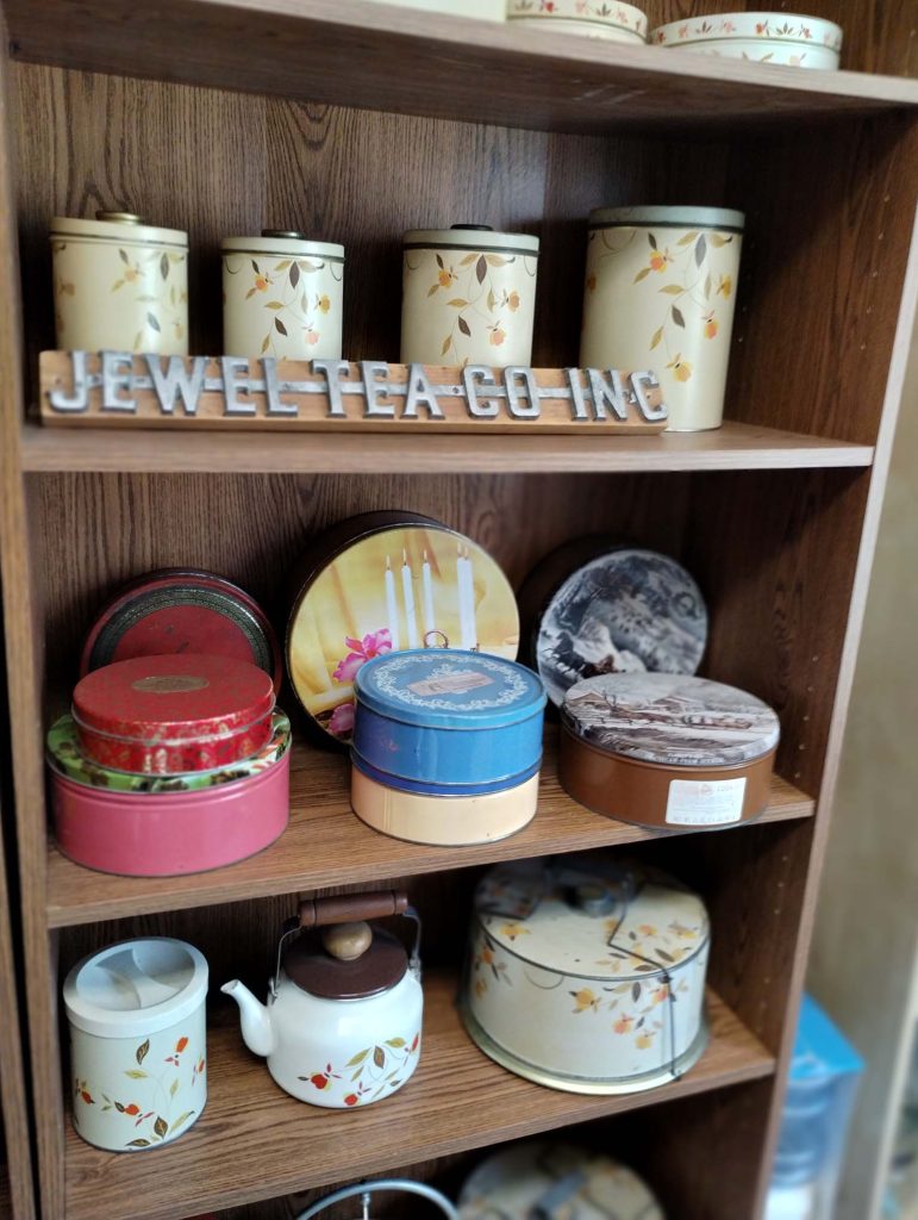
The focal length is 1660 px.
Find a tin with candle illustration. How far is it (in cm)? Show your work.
Pixel: (391, 607)
Edges: (288, 655), (491, 558)
Apparent span = √((491 − 288)² + (655 − 558)²) = 225 px
Physical span ≈ 22.3 cm
Depth = focal length × physical span ÷ apparent span = 1660 × 22.3 ÷ 225 = 164.5 cm
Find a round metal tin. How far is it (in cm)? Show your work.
Pixel: (582, 1081)
Edges: (475, 1045), (693, 1066)
Apparent span = √((693 − 475)² + (1066 − 1045)²) = 219 px
Physical span ≈ 22.5 cm
Depth = focal length × physical span ÷ apparent span = 1660 × 22.5 ÷ 219 = 170.5 cm
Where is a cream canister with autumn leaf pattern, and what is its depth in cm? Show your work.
Pixel: (587, 975)
Edges: (472, 916), (706, 1033)
Apparent span = √((706 − 472)² + (1033 − 916)²) = 262 px
Physical span ≈ 26.9 cm
Depth = focal length × physical span ÷ apparent span = 1660 × 26.9 ÷ 262 = 170.4 cm
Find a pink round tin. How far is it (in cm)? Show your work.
Pixel: (170, 825)
Edges: (56, 834), (288, 813)
Apparent span = √((288 − 56)² + (834 − 813)²) = 233 px
Physical span ≈ 20.2 cm
Depth = focal length × physical span ÷ apparent span = 1660 × 20.2 ÷ 233 = 143.9 cm
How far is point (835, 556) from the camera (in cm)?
162.4
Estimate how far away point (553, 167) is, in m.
1.676
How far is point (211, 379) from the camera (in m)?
1.395
